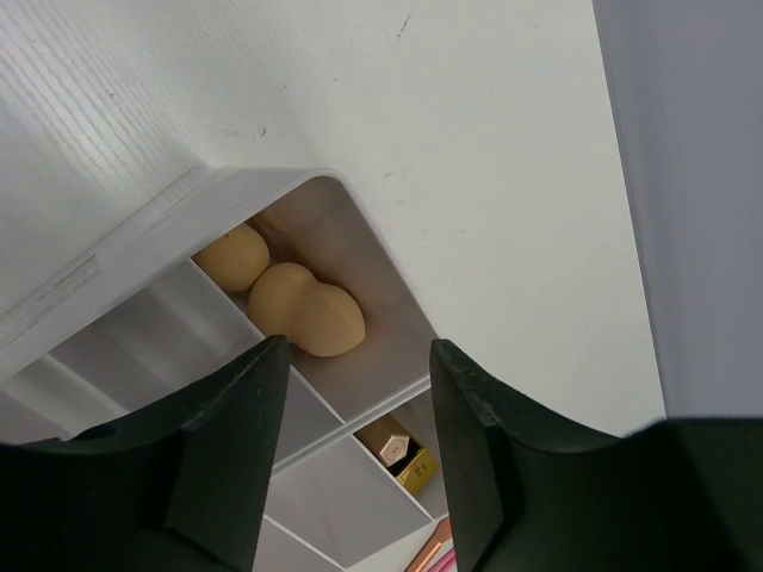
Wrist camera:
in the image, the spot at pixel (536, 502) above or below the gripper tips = Below.
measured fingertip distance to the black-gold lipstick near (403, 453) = 9.8 cm.
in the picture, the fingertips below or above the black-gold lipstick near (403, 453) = Above.
